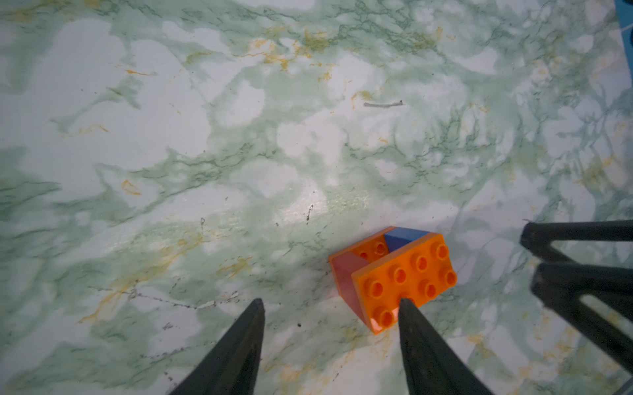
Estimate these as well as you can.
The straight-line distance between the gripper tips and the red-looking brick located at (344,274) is 0.056 metres.
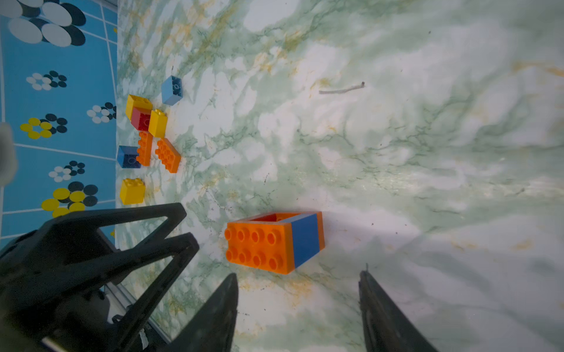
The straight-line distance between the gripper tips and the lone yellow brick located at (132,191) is 0.432 metres.
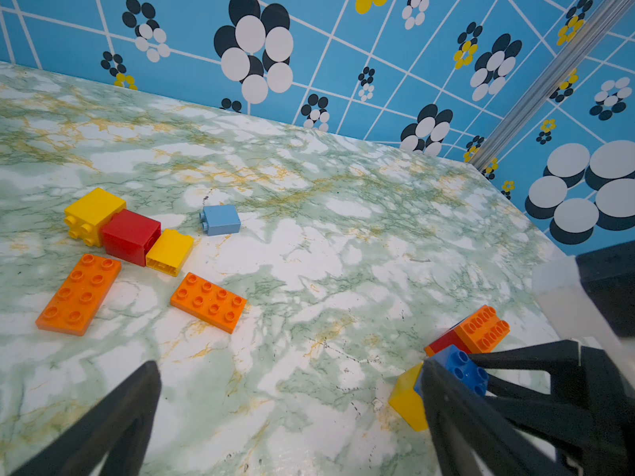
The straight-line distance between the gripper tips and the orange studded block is 0.278 metres.
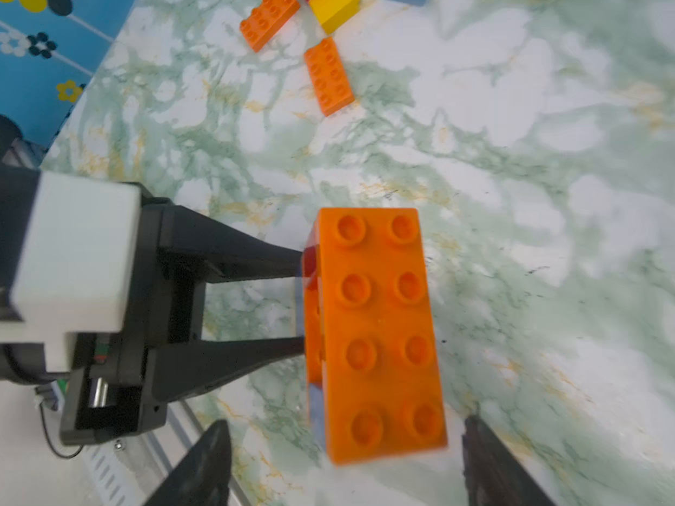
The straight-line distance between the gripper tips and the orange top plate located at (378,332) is 0.028 metres.
